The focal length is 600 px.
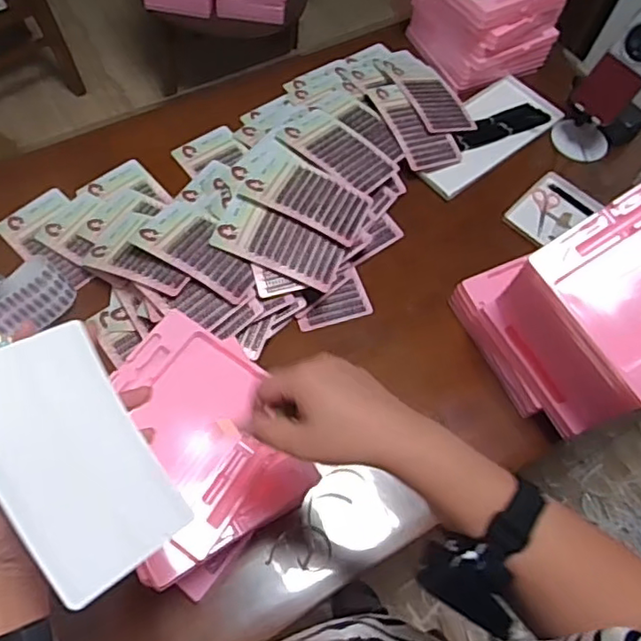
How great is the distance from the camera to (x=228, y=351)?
67.4 centimetres

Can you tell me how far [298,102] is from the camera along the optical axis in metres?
1.021

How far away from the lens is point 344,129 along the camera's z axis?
0.948 meters

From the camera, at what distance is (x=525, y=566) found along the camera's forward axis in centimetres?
42.6

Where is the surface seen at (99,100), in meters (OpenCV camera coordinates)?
(-0.799, -0.798, 2.067)

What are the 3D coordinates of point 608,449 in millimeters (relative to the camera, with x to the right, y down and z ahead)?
(765, 335, 1678)

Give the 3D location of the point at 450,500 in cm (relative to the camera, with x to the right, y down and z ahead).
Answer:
(8.9, 12.1, 43.1)

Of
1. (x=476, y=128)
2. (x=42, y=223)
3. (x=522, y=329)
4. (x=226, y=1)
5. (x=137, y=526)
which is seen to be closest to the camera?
(x=137, y=526)

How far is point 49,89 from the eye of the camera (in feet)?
6.888

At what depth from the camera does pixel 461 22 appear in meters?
1.008

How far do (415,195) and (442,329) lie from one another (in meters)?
0.230

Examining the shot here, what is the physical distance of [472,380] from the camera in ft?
2.833

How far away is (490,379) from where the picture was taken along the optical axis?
0.856 meters

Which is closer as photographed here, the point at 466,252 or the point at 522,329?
the point at 522,329

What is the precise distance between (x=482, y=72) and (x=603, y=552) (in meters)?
0.896

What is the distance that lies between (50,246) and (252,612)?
0.561 m

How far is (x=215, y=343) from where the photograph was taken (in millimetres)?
676

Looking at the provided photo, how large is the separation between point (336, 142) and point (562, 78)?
0.502 m

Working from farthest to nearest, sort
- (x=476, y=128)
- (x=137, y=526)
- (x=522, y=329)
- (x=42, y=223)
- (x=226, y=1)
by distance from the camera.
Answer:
1. (x=226, y=1)
2. (x=476, y=128)
3. (x=42, y=223)
4. (x=522, y=329)
5. (x=137, y=526)

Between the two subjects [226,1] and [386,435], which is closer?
[386,435]

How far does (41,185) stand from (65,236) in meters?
0.116

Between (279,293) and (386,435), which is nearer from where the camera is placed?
(386,435)

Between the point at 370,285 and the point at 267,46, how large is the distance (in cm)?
123.2
